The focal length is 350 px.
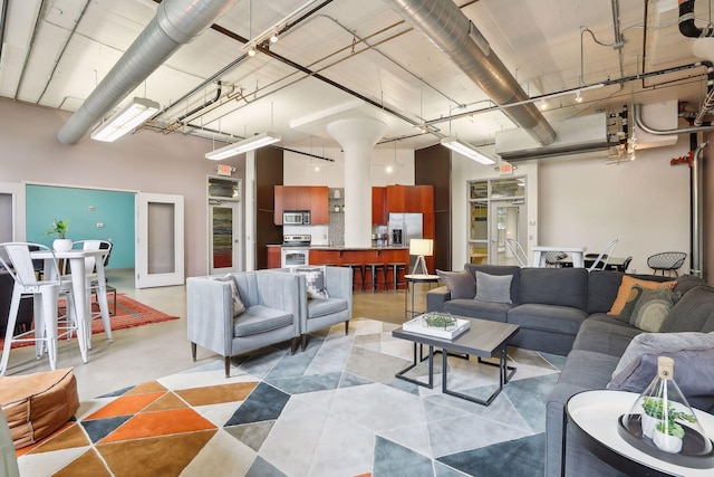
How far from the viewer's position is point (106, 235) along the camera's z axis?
33.3 ft

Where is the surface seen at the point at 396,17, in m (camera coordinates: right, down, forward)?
(0.45, -2.48, 3.89)

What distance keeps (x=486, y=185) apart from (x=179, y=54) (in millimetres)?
7512

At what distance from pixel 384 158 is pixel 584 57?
5606 millimetres

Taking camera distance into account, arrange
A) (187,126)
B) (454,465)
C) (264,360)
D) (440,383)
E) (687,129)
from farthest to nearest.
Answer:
1. (187,126)
2. (687,129)
3. (264,360)
4. (440,383)
5. (454,465)

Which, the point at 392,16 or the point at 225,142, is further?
the point at 225,142

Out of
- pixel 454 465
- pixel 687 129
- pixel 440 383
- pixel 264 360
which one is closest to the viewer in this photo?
pixel 454 465

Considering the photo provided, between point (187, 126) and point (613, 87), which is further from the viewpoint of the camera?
point (187, 126)

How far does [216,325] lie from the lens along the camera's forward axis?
3.01 m

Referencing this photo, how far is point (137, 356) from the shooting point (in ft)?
11.4

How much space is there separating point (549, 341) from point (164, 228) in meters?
7.99

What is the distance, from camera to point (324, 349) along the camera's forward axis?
367cm

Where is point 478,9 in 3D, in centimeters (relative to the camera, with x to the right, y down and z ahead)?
(132, -249, 378)

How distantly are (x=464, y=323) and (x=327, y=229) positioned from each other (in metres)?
7.08

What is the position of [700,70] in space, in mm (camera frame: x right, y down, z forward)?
(5047, -2462, 5098)

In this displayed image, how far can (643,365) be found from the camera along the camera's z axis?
1.37 meters

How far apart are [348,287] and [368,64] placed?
323 centimetres

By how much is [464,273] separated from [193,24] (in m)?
3.84

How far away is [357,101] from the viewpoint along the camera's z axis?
20.5 feet

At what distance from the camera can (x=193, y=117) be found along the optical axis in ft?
21.8

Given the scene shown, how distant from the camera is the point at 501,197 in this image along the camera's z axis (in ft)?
29.5

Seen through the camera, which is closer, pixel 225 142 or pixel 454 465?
pixel 454 465

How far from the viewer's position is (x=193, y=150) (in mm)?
8352
